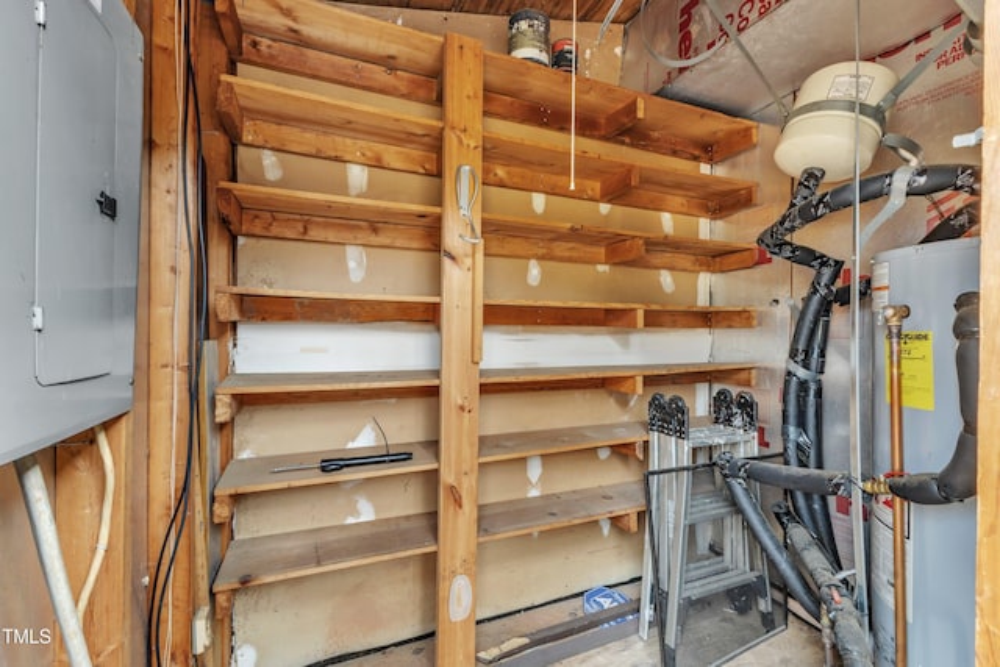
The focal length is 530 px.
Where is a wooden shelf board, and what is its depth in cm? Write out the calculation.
Position in the image: (432, 305)
Endpoints: (216, 305), (755, 319)
Apparent span = sqrt((755 - 216)^2 + (319 - 305)^2) = 539 px
True span ≈ 176.7 cm
Distance = focal length * true span / apparent span = 530 * 176.7 / 539 = 173.7 cm
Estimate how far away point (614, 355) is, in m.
2.09
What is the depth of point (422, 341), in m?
1.79
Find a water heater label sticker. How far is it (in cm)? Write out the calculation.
Position in the image: (916, 369)
Endpoints: (914, 331), (917, 408)
Apparent span = sqrt((917 - 914)^2 + (408 - 331)^2) = 77 px
True span ≈ 18.7 cm
Distance = focal length * true span / apparent span = 530 * 18.7 / 77 = 128.7 cm
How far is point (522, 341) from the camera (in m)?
1.94
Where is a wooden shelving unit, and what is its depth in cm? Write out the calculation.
Position in the image: (499, 230)
Endpoints: (222, 206), (757, 258)
Apparent span = sqrt((757 - 222)^2 + (258 - 206)^2) = 538 px
True span ≈ 173.4 cm
Distance = focal length * true span / apparent span = 530 * 173.4 / 538 = 170.8 cm
